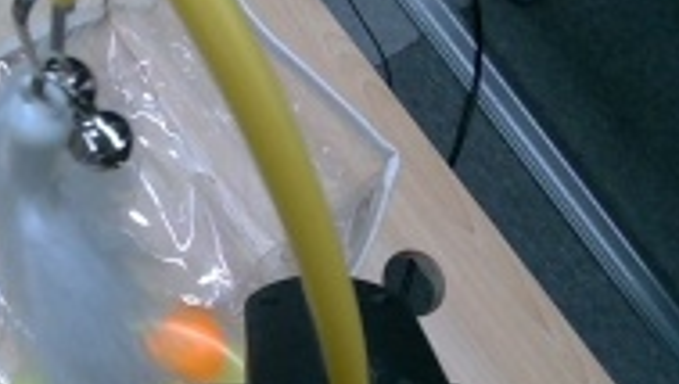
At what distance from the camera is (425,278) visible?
0.575 m

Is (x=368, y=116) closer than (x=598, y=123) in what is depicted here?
Yes

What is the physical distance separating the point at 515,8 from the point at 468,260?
1.146m

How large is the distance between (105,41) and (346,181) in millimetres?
196

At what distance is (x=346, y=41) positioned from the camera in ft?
2.042

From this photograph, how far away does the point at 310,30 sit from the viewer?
2.006ft

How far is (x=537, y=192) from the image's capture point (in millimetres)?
1529

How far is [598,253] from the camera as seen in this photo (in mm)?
1508

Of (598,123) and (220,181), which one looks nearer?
(220,181)

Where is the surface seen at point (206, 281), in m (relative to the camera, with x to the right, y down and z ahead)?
(-0.089, 0.060, 0.512)

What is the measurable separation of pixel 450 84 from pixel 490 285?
99.8 centimetres

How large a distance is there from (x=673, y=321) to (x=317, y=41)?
114.0 centimetres

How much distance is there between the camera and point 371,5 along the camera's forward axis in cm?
155.0

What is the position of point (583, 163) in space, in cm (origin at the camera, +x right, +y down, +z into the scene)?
(46.2, -5.0, 157.2)

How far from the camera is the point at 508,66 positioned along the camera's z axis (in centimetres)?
158.4

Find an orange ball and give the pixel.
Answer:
[188,342]

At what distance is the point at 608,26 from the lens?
1710 mm
